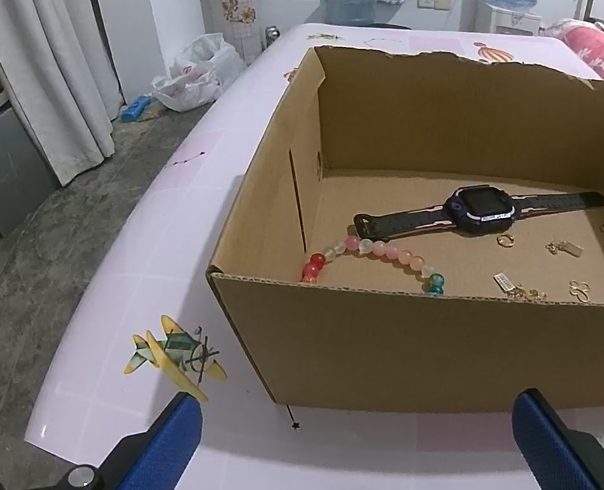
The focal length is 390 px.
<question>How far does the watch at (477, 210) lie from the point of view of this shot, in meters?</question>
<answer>0.286</answer>
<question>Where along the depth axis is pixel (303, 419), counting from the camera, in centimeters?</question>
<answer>20.2</answer>
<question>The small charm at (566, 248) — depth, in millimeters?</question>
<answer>262</answer>
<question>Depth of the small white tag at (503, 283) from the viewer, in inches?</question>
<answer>9.8</answer>
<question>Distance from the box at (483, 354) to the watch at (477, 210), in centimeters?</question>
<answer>17.5</answer>
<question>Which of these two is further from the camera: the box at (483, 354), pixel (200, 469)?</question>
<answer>pixel (200, 469)</answer>
